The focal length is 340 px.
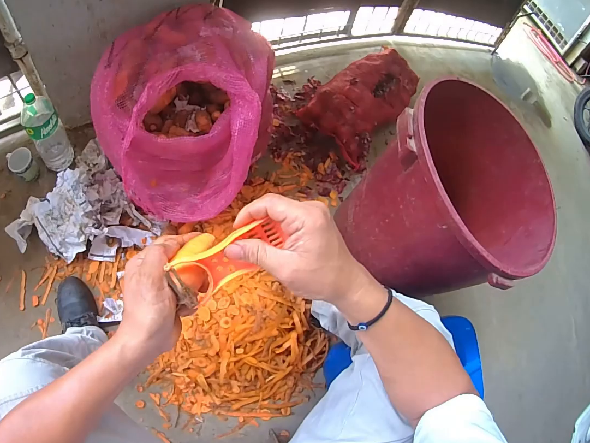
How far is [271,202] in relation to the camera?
295mm

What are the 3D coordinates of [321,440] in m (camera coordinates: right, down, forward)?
(0.058, 0.321, 0.422)

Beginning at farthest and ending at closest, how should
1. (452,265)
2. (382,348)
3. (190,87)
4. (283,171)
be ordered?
(283,171) → (190,87) → (452,265) → (382,348)

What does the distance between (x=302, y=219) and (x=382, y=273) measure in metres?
0.560

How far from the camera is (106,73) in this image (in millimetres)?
576

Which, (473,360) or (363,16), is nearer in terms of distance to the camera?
(473,360)

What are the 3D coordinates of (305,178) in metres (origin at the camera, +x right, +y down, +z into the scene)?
(0.034, -0.134, 1.053)

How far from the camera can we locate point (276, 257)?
0.966ft

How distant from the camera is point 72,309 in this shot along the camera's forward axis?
669 millimetres

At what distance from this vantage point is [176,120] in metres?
0.700

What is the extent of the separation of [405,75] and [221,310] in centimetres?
112.1

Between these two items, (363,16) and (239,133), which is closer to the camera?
(239,133)

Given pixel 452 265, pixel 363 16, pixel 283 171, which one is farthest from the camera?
pixel 363 16

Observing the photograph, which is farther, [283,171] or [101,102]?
[283,171]

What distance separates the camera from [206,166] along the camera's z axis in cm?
71.5

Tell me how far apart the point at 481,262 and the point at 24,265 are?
1.094m

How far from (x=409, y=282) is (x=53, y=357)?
2.280ft

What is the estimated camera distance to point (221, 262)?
31.4cm

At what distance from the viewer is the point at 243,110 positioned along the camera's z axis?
2.016 feet

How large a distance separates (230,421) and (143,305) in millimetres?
664

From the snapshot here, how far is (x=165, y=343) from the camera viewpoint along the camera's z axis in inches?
11.50

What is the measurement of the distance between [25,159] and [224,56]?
66.4 cm

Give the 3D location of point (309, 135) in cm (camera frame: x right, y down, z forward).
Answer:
(5.5, -29.0, 112.5)
